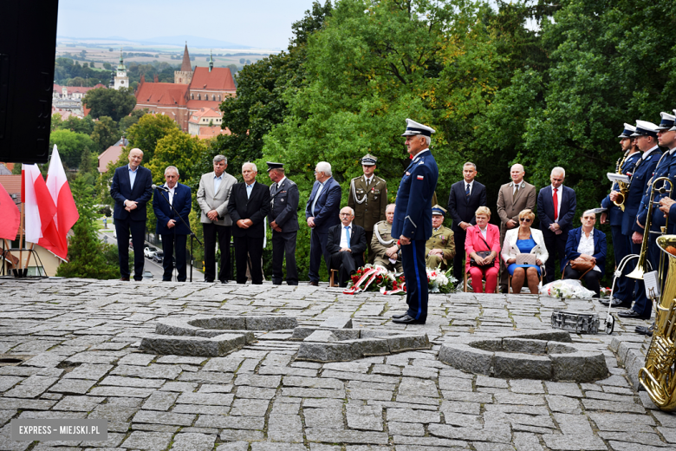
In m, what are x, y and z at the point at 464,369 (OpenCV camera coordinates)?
(1.02, 1.17, 5.64)

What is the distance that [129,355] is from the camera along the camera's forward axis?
575 cm

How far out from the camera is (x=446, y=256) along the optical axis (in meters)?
11.7

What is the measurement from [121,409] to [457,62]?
25.0 meters

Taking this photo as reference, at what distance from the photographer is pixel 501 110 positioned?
2542cm

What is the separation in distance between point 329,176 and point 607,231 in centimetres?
1441

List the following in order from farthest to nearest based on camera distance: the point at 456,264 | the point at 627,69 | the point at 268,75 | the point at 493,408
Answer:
1. the point at 268,75
2. the point at 627,69
3. the point at 456,264
4. the point at 493,408

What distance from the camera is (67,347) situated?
5.98 metres

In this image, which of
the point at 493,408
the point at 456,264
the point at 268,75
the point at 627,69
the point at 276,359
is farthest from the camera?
the point at 268,75

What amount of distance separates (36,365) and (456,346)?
10.9 feet

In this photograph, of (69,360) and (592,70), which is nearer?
(69,360)

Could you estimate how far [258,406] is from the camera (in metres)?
4.58

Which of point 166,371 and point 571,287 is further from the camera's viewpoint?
point 571,287

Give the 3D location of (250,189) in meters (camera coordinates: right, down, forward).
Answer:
(-1.49, -0.61, 11.89)

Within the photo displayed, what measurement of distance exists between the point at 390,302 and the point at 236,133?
28206 mm

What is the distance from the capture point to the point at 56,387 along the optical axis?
15.8ft

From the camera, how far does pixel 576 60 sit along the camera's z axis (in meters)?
22.2

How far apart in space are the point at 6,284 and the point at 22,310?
9.13 feet

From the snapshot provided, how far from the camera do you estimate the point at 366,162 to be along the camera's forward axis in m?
12.4

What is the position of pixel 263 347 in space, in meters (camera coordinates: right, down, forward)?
(-0.66, 1.07, 6.15)

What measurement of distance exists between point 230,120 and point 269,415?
32.8 meters

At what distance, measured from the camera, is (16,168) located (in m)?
66.8

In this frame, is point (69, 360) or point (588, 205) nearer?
point (69, 360)
